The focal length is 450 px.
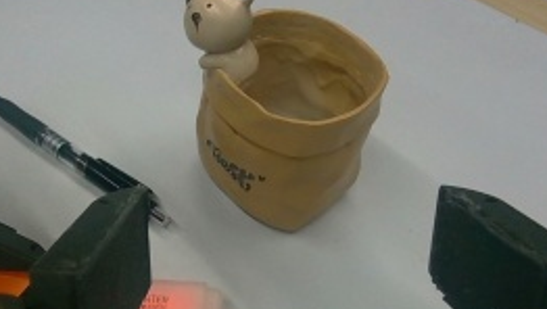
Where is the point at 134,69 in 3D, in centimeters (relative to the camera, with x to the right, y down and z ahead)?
(-9.3, -5.6, 30.2)

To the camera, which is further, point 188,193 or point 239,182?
point 188,193

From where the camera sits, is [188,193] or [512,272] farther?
[188,193]

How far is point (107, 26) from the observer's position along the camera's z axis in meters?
0.334

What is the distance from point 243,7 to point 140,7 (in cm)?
20.9

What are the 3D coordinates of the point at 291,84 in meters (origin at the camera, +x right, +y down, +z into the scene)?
(0.009, -0.036, 0.240)

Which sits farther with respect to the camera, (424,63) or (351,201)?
(424,63)

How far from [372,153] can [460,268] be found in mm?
180

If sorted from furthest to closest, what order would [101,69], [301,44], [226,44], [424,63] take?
1. [424,63]
2. [101,69]
3. [301,44]
4. [226,44]

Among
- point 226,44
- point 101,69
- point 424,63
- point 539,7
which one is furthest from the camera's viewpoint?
point 539,7

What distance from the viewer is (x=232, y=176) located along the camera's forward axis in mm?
211

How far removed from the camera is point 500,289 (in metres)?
0.079

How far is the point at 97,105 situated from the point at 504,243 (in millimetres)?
252

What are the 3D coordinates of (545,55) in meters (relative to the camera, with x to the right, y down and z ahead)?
(0.197, -0.071, 0.345)

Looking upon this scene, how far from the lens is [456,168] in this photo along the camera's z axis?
26.4 cm

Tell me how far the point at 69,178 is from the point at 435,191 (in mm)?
198

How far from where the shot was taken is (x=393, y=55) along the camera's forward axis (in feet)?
1.095

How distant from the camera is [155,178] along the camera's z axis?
0.242 meters

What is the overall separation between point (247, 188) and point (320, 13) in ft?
0.674

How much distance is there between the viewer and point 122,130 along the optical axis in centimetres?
26.4

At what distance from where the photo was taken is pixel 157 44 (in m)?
0.323

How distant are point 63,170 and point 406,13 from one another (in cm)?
28.0

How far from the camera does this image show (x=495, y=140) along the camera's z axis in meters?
0.281
